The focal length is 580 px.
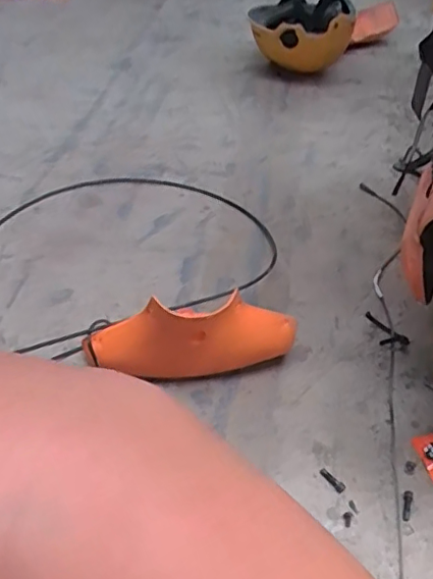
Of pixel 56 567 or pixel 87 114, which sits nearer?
pixel 56 567

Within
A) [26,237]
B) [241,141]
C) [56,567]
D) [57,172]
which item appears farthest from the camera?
[241,141]

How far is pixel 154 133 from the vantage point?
132.9 cm

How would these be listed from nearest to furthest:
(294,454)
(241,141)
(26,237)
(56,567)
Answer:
(56,567) < (294,454) < (26,237) < (241,141)

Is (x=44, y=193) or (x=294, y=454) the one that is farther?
(x=44, y=193)

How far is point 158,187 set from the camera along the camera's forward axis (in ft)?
3.791

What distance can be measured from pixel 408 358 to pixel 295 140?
616mm

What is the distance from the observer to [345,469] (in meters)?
0.732

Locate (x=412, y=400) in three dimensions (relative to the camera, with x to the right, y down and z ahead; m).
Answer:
(0.280, 0.158, 0.818)

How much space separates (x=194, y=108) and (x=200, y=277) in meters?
0.586

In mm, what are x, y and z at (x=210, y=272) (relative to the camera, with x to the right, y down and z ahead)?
(-10, -27, 981)

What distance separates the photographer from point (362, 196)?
1.183m

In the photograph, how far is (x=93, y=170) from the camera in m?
1.183

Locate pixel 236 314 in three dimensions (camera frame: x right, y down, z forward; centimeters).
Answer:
(2.6, 3.3, 75.0)

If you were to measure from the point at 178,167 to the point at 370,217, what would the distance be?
1.330 ft

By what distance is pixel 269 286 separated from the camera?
3.178 ft

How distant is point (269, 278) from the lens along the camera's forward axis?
97.4cm

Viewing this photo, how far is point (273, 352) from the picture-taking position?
0.831 meters

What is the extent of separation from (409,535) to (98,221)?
0.707m

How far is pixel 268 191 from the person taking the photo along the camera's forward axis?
116.3 cm

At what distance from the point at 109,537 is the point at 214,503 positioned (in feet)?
0.099

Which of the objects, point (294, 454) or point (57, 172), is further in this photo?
point (57, 172)

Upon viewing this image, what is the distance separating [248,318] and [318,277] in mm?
276
